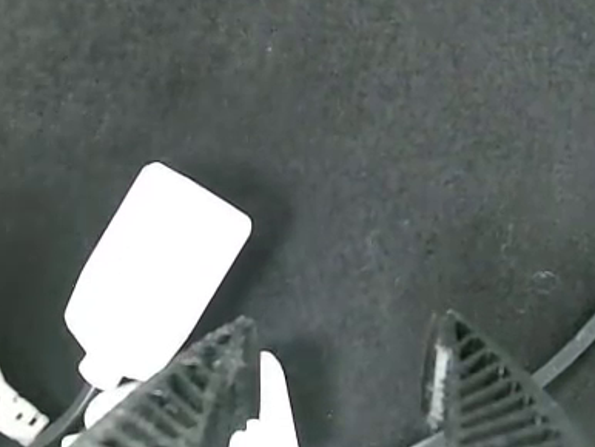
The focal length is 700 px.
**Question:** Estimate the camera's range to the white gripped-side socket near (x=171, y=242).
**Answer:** 17.4 cm.

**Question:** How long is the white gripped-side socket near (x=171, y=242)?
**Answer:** 5.7 cm.

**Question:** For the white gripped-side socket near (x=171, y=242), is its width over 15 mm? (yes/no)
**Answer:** Yes.

